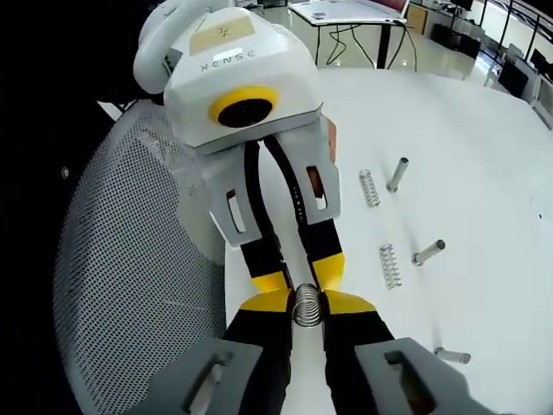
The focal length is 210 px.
Which is at a greater distance from the camera, the point at (356,158) or the point at (362,224)? Reply in plain English.
In this photo, of the point at (356,158) and the point at (362,224), the more distant one is the point at (356,158).
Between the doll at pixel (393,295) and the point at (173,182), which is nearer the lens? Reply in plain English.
This image doesn't seem to have a doll in it.
Please identify which of the point at (203,258) and the point at (363,60) is nearest the camera. Reply in plain English.
When the point at (203,258) and the point at (363,60) are compared by distance to the camera, the closer is the point at (203,258).
depth of the loose spring at pixel (390,264)
Measure in centimetres. Reply in plain English.
The loose spring at pixel (390,264) has a depth from the camera of 21.4 centimetres.
